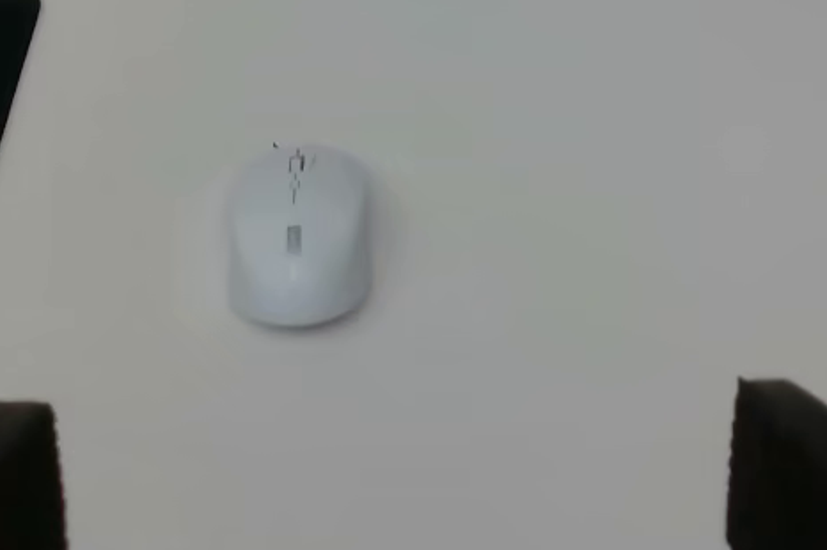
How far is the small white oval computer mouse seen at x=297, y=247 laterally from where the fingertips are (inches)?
Left 0.8 in

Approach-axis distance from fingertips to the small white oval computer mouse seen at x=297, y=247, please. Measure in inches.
11.3 in

